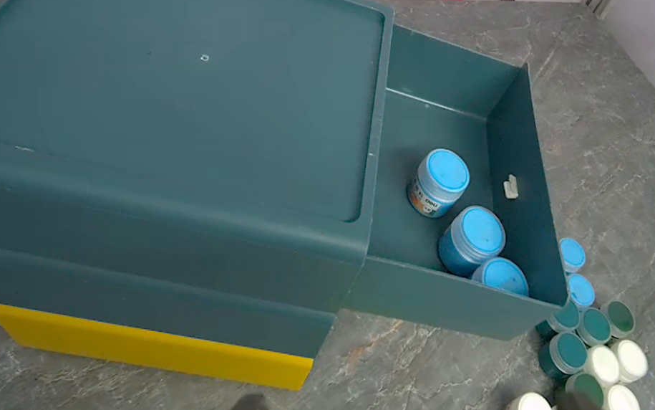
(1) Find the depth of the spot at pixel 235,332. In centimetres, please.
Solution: Estimated at 32.2 centimetres.
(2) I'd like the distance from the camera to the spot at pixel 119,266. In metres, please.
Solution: 0.273 metres, roughly.
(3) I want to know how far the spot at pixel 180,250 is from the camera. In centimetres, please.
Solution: It's roughly 25.0 centimetres from the lens.
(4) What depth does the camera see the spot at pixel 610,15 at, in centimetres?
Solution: Depth: 83.3 centimetres.
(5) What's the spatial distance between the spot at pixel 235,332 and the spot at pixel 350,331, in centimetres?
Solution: I get 14.7 centimetres.
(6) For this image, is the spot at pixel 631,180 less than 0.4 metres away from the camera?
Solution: no
